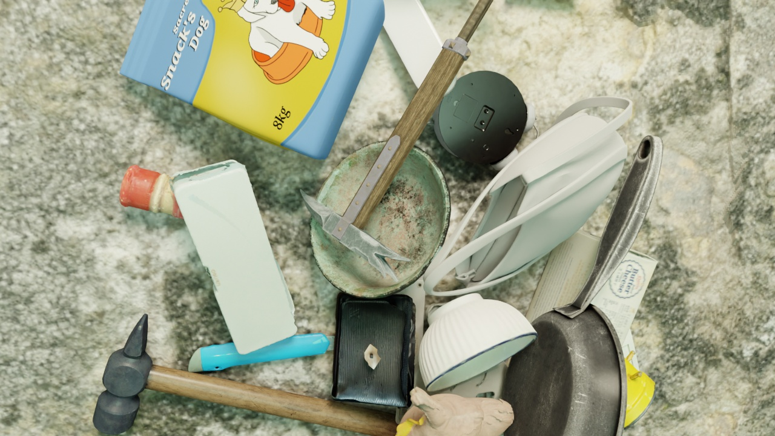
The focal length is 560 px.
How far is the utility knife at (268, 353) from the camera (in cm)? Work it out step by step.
Edge pixels: (189, 362), (333, 340)
Real size parallel to the image plane ≈ 15.9 cm
Size in the image = √((333 - 189)² + (362 - 340)²) = 146 px
Distance from the camera = focal length · real size / size in the image = 560 · 15.9 / 146 = 61.0 cm
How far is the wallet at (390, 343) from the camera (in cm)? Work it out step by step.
Edge pixels: (373, 298), (373, 405)
Real size parallel to the image plane ≈ 11.3 cm
Size in the image = 405 - 298 = 107 px
Distance from the camera = focal length · real size / size in the image = 560 · 11.3 / 107 = 59.1 cm
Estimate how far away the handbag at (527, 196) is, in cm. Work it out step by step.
Edge pixels: (429, 294), (631, 102)
Real size parallel to the image plane ≈ 25.9 cm
Size in the image = √((631 - 429)² + (294 - 102)²) = 279 px
Distance from the camera = focal length · real size / size in the image = 560 · 25.9 / 279 = 52.0 cm
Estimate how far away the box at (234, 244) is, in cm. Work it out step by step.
Edge pixels: (203, 166), (266, 346)
Real size parallel to the image plane ≈ 18.5 cm
Size in the image = √((266 - 203)² + (346 - 166)²) = 191 px
Distance from the camera = focal length · real size / size in the image = 560 · 18.5 / 191 = 54.2 cm
